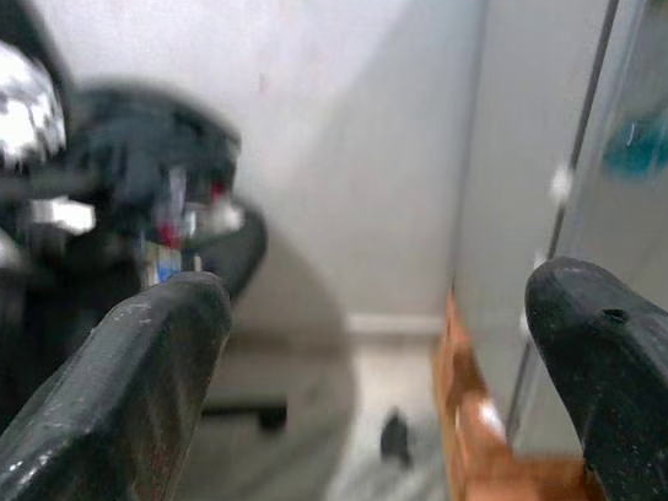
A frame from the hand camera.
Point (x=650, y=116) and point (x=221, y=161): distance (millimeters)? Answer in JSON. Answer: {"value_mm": 630}
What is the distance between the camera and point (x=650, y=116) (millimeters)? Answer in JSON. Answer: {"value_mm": 476}
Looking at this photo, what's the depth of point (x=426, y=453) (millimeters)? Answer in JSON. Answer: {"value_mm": 1014}
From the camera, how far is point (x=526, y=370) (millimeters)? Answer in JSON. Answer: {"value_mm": 689}
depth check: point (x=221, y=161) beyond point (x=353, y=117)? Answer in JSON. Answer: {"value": false}
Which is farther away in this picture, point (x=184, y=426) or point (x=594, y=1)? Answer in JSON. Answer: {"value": "point (x=594, y=1)"}
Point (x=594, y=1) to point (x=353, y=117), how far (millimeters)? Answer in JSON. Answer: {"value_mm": 553}
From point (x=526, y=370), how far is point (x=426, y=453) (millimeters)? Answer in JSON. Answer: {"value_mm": 419}
